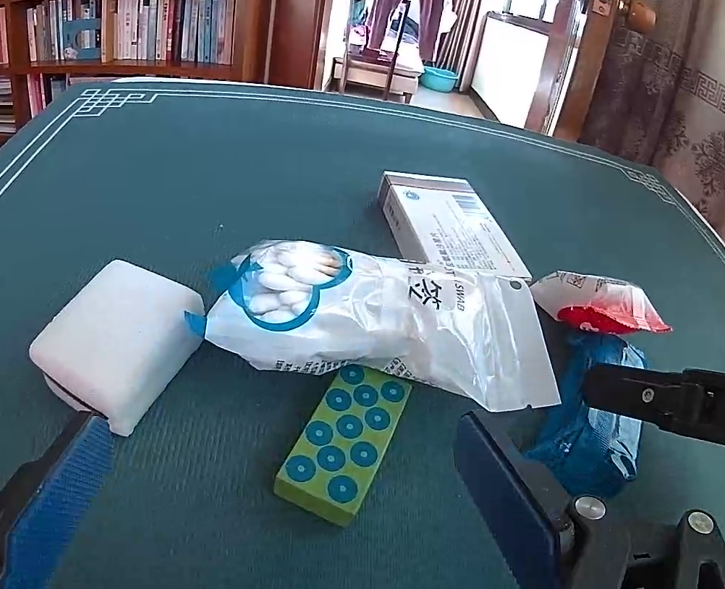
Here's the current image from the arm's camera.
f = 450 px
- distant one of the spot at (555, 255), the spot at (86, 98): the spot at (86, 98)
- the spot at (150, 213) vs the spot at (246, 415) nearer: the spot at (246, 415)
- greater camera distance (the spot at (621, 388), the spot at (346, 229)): the spot at (346, 229)
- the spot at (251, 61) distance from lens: 1055 mm
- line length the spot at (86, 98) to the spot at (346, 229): 317 mm
